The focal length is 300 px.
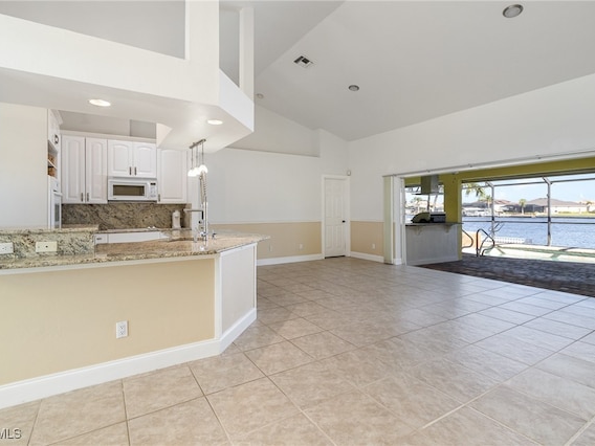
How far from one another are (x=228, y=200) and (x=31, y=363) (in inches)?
182

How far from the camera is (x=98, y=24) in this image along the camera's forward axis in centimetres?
303

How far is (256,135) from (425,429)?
20.5 ft

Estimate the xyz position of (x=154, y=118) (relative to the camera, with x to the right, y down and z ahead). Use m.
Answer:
(-1.28, -0.93, 2.62)

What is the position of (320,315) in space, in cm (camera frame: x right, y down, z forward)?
(26, 109, 354)

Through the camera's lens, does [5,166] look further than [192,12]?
Yes

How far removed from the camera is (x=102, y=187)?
4.69 meters

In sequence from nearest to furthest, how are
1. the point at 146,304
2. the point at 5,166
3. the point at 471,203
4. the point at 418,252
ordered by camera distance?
the point at 146,304 → the point at 5,166 → the point at 418,252 → the point at 471,203

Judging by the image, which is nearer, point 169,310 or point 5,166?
point 169,310

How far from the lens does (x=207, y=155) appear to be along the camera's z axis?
235 inches

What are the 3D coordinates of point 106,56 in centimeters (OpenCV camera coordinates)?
(-126, -110, 191)

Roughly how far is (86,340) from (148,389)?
1.83 feet

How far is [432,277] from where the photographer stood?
5.55m

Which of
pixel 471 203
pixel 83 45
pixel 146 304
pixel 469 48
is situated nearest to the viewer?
pixel 83 45

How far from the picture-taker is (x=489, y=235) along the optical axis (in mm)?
9215

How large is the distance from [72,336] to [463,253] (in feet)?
30.8

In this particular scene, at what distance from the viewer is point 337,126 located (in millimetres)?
7087

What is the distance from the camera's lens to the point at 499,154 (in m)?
4.94

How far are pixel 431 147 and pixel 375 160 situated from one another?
1384 millimetres

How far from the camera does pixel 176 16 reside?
124 inches

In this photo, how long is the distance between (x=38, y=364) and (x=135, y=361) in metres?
0.58

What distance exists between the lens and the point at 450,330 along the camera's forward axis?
3143 millimetres

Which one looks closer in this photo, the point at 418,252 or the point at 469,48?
the point at 469,48
